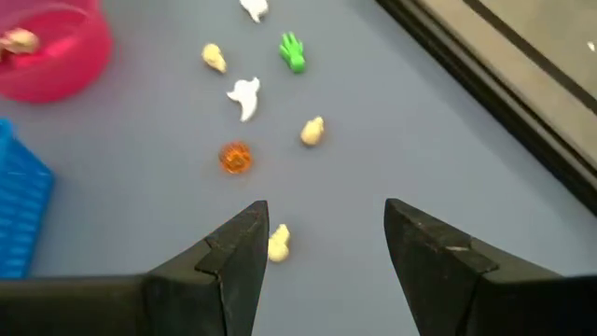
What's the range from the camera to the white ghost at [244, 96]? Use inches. 9.4 inches
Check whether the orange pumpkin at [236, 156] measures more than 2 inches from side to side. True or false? false
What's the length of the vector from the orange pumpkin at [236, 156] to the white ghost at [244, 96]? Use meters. 0.052 meters
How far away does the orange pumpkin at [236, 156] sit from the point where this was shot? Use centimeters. 21.8 centimeters
